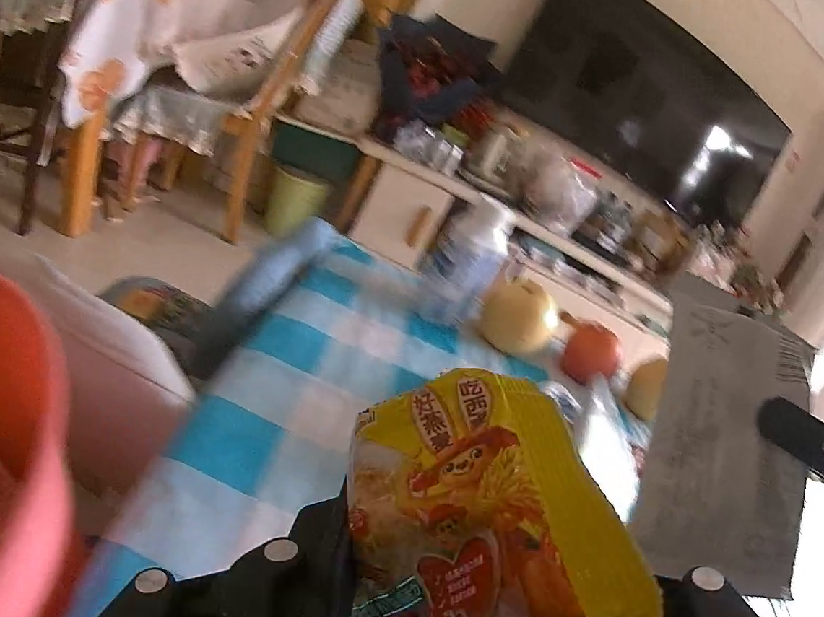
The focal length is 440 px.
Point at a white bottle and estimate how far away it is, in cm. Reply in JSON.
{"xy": [469, 252], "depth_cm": 41.1}
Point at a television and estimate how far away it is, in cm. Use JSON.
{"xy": [601, 70], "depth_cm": 130.7}
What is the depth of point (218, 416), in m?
0.231
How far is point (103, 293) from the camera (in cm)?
51.5
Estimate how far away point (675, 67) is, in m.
1.259
